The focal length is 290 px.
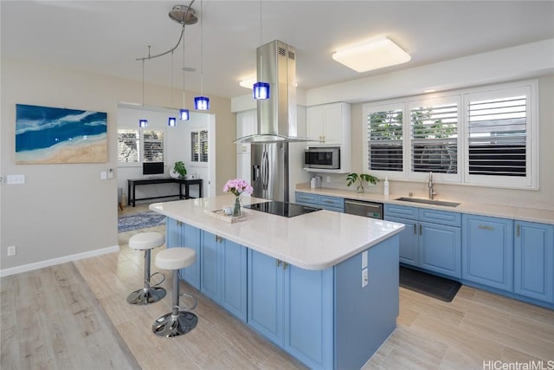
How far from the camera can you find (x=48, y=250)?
3.87 m

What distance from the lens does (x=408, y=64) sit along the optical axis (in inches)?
141

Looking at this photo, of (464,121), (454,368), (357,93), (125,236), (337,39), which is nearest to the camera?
(454,368)

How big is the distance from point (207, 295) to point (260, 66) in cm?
243

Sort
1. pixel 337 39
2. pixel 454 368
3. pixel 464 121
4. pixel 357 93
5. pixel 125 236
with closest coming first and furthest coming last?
pixel 454 368, pixel 337 39, pixel 464 121, pixel 357 93, pixel 125 236

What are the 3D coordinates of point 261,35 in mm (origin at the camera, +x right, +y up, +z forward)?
(-147, 1454, 2785)

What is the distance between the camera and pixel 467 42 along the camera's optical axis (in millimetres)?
2908

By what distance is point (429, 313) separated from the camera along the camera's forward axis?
271 centimetres

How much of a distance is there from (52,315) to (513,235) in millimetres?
4535

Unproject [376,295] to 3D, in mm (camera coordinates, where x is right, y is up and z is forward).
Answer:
(742, -830, 2148)

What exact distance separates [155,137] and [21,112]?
5366mm

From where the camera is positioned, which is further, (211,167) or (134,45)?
(211,167)

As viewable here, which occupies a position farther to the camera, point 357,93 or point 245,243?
point 357,93

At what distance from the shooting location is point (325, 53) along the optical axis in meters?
3.24

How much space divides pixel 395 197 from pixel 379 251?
2.18m

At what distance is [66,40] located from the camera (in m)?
2.94

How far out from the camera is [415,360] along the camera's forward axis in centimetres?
209

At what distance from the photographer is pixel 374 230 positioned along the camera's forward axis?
224 cm

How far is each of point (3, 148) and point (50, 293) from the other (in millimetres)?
1899

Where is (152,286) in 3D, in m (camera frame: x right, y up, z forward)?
(-1.40, -1.14, 3.24)

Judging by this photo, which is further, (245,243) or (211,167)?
(211,167)

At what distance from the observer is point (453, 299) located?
9.75ft

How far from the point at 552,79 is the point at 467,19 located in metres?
1.49
